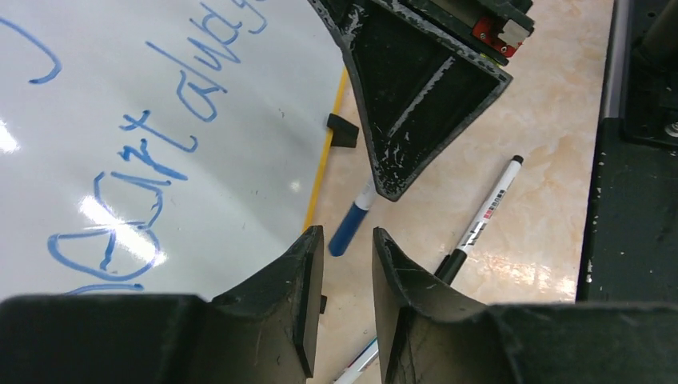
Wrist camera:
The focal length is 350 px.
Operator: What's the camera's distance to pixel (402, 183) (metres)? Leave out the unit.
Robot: 0.169
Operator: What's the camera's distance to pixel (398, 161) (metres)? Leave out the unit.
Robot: 0.163
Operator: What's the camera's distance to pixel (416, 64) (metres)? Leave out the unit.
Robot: 0.137
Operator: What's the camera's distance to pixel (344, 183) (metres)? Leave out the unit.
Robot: 0.311
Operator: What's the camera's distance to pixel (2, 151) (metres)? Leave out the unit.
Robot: 0.171
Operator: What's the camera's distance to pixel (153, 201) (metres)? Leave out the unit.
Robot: 0.208
